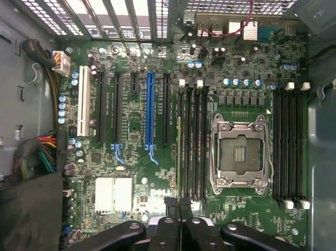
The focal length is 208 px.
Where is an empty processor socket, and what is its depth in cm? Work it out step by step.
Pixel: (240, 154)
Edges: (240, 187), (240, 122)
Size in pixels = 187 - 122 = 65 px
Real size ≈ 8.2 cm
Depth = focal length × real size / size in pixels = 208 × 8.2 / 65 = 26.2 cm
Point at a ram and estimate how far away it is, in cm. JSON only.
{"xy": [179, 156], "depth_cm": 26.1}
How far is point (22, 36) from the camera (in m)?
0.201
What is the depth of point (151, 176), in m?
0.262
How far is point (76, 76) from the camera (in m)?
0.255
